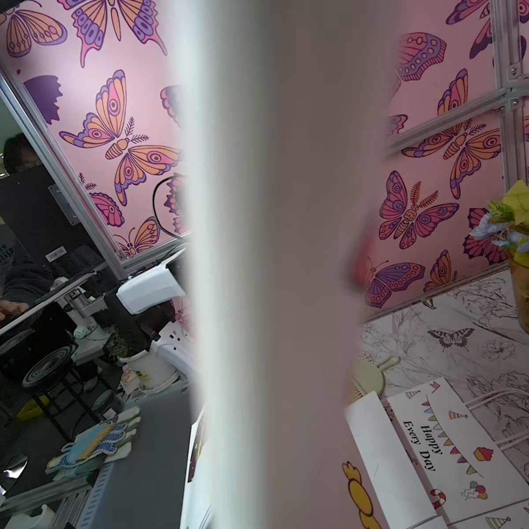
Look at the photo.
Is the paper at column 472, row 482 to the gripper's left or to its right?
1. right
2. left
1
